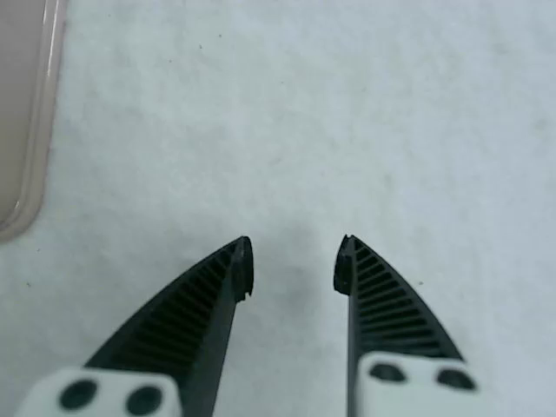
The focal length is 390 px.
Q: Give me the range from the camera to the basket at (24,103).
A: Roughly 7.2 inches
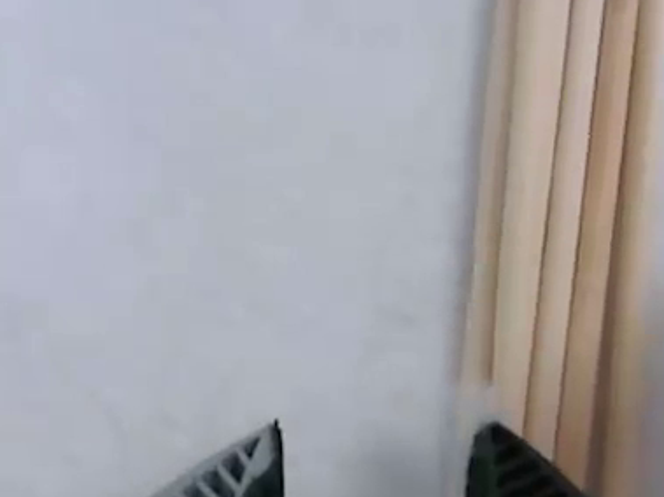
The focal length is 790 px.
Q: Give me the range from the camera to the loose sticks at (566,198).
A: Roughly 5.6 inches
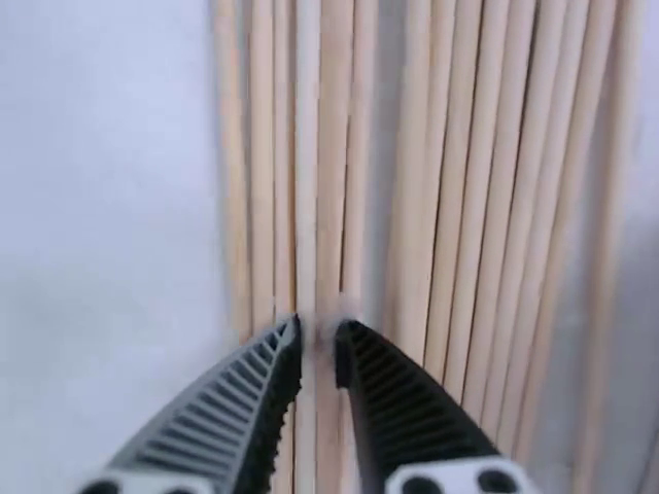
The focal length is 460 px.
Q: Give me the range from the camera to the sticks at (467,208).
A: Roughly 4.9 inches
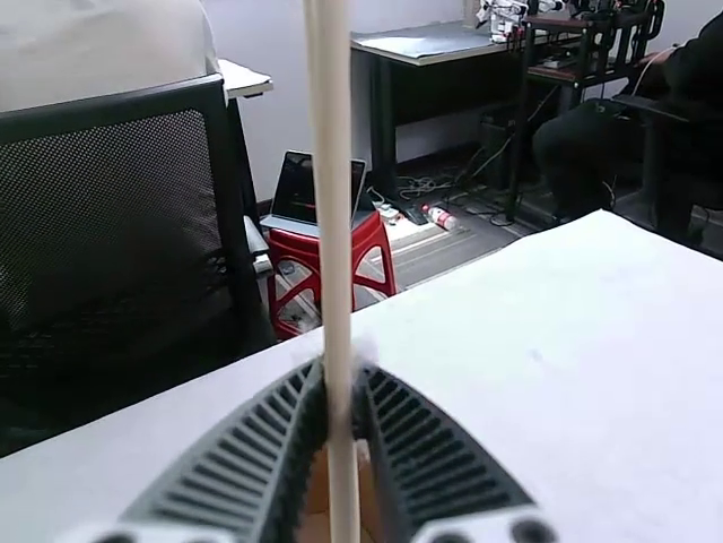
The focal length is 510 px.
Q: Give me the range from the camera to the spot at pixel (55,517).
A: Roughly 14.5 inches
